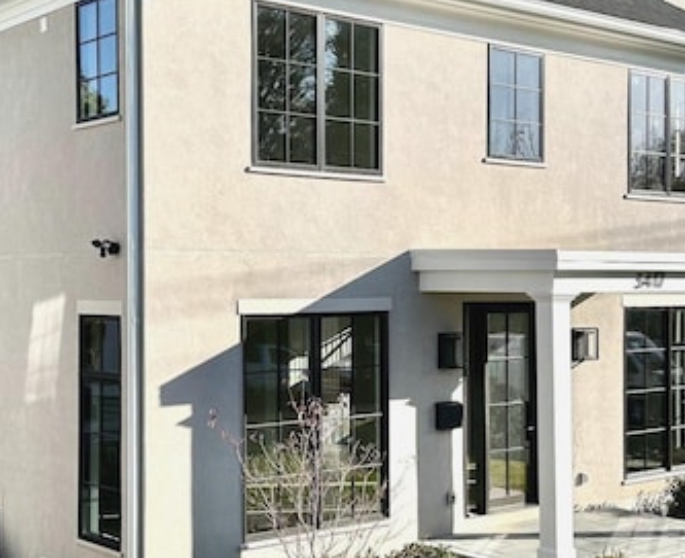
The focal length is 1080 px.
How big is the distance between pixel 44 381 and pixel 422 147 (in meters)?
4.81

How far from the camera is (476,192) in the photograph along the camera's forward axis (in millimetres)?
12709

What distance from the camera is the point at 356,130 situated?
1140 centimetres

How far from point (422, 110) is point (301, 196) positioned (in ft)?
6.62

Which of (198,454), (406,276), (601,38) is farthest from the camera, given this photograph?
(601,38)

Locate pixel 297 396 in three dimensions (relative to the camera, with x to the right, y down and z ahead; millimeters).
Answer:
(-454, 1171, 10801)

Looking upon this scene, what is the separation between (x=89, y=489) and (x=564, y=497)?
15.3 feet

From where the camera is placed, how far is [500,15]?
1273cm

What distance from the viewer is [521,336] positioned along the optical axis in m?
13.5

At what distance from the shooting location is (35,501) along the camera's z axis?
36.0ft

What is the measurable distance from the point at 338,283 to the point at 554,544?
10.9 ft

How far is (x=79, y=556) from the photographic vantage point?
10287 millimetres

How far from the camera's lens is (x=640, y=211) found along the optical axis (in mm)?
15132

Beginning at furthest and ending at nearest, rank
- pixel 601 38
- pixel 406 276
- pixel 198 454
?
pixel 601 38 → pixel 406 276 → pixel 198 454

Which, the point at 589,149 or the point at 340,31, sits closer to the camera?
the point at 340,31

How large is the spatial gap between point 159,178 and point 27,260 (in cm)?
237

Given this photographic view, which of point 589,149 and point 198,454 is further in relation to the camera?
point 589,149

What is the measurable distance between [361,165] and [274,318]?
1938 millimetres

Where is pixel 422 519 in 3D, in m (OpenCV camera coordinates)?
(0.87, 2.65, 11.99)

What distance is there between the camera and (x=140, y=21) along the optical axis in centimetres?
960

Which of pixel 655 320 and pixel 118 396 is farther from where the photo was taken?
pixel 655 320

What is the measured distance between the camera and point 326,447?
1102cm

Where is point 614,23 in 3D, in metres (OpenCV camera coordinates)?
(3.29, -3.12, 13.78)
